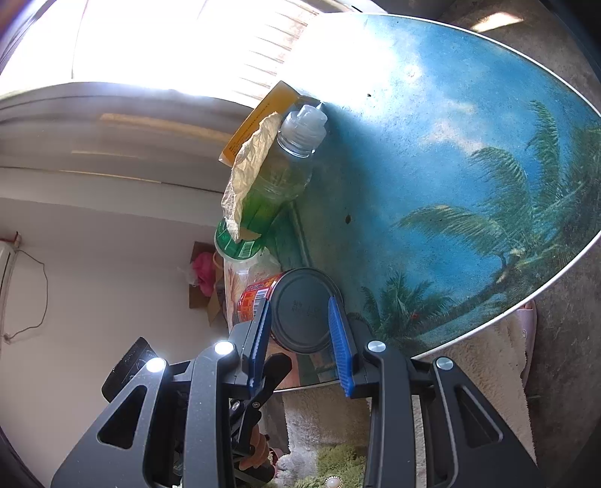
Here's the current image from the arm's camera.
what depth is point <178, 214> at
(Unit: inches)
around 47.9 inches

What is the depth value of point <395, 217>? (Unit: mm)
around 146 millimetres

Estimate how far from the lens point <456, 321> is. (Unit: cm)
around 9.9 centimetres

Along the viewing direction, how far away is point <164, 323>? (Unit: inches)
around 55.4 inches

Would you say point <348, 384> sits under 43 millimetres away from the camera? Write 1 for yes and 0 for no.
0

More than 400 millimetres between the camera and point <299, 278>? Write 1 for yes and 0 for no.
0

